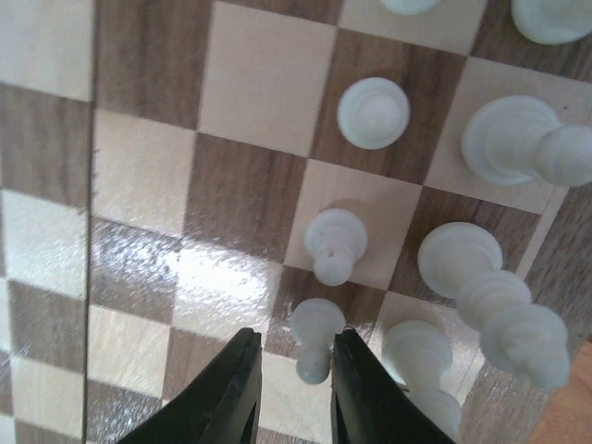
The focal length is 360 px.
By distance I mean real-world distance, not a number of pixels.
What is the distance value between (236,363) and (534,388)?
91 millimetres

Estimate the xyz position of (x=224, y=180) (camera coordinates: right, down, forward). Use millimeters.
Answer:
(-19, -11, 97)

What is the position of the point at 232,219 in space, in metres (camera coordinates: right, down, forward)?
(-0.018, 0.000, 0.100)

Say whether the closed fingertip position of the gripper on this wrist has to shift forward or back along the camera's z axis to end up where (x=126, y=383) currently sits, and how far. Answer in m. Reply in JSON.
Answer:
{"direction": "forward", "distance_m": 0.028}

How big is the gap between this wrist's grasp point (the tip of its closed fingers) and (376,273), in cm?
2.9

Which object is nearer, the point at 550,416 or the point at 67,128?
the point at 67,128

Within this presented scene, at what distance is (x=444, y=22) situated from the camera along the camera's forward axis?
3.11 inches

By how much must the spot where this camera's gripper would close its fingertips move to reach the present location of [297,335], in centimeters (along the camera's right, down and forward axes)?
(-0.1, -0.2, 0.6)

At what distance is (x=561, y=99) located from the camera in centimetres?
8.1

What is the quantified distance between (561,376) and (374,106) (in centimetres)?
5.2

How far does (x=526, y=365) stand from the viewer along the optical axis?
0.177ft

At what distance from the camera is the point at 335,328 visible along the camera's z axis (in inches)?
3.91

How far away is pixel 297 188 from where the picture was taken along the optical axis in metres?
0.095

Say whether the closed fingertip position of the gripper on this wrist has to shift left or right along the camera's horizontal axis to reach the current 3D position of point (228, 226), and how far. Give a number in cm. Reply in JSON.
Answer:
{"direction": "left", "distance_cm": 2.0}

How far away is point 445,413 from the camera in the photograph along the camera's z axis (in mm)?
77

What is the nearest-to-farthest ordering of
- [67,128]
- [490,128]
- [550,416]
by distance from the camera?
[490,128], [67,128], [550,416]

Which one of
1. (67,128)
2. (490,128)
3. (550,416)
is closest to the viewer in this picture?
(490,128)

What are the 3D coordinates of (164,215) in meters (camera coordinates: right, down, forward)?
(-0.037, -0.002, 0.102)

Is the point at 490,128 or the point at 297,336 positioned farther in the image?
the point at 297,336

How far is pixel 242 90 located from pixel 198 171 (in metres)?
0.024

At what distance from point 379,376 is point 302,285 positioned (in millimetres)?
42

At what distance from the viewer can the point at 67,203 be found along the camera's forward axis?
4.13 inches

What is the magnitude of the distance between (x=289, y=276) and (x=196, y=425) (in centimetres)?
5.5

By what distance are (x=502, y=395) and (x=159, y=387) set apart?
109 mm

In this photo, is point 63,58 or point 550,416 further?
point 550,416

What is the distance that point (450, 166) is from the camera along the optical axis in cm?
8.8

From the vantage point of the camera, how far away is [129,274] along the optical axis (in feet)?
0.359
